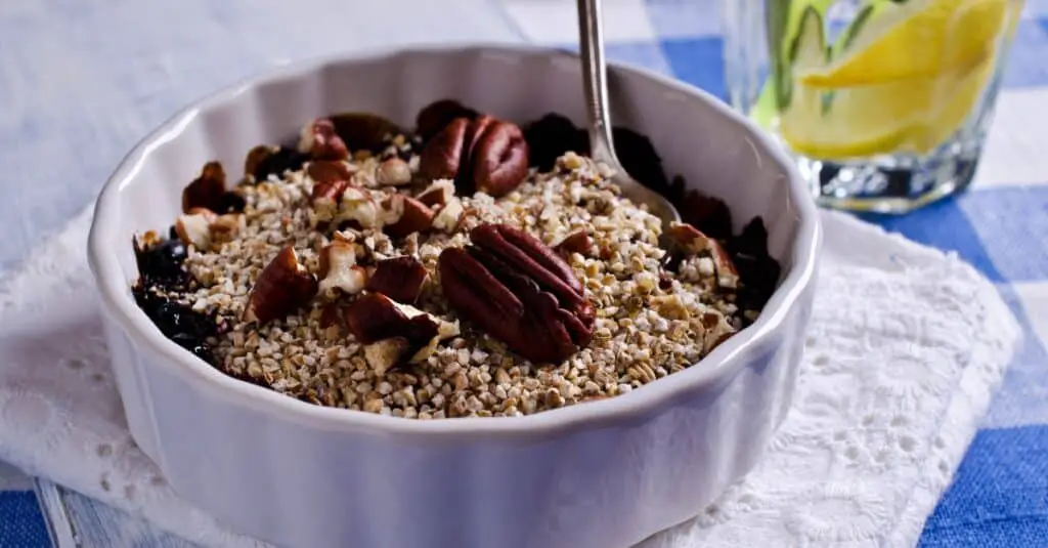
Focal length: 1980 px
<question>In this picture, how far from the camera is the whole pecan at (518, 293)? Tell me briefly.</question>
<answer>Approximately 33.6 cm.</answer>
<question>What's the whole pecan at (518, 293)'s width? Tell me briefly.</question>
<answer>Best guess: 1.8 cm.</answer>
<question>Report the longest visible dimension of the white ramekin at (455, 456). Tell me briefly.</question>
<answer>Around 11.3 cm long.</answer>
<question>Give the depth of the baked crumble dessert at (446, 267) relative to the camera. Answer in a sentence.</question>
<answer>The baked crumble dessert at (446, 267) sits about 34.0 cm away.</answer>
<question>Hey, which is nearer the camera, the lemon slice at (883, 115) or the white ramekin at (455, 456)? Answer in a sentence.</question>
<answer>That would be the white ramekin.</answer>
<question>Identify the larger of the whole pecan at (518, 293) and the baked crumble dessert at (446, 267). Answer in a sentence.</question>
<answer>bigger is the baked crumble dessert</answer>
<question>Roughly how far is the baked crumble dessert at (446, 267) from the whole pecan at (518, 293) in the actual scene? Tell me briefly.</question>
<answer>About 1.3 cm apart.</answer>
